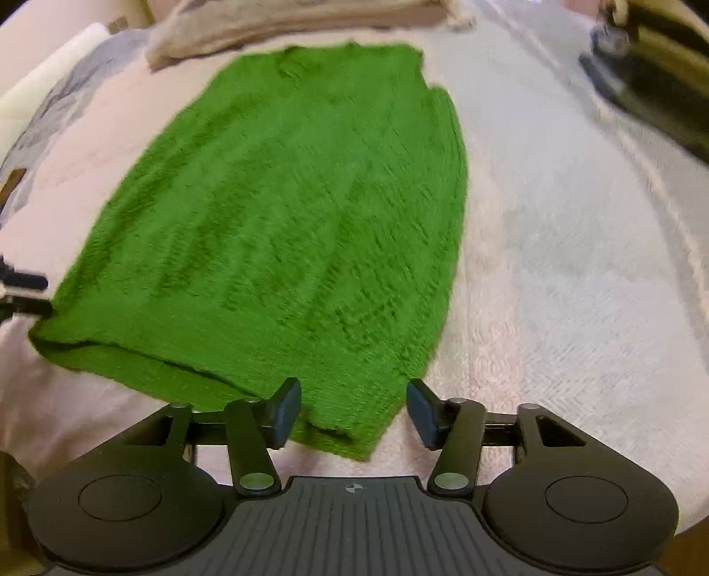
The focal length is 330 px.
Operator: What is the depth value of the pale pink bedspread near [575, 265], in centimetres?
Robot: It's roughly 21.0 centimetres from the lens.
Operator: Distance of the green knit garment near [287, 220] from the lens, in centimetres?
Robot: Maybe 24.3 centimetres.
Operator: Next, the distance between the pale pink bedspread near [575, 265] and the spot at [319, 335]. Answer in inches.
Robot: My estimate is 8.0 inches.
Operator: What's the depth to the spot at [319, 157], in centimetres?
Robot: 27.4 centimetres, roughly.
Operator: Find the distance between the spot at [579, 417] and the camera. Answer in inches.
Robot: Approximately 6.5 inches.
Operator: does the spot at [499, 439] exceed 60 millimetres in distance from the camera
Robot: Yes
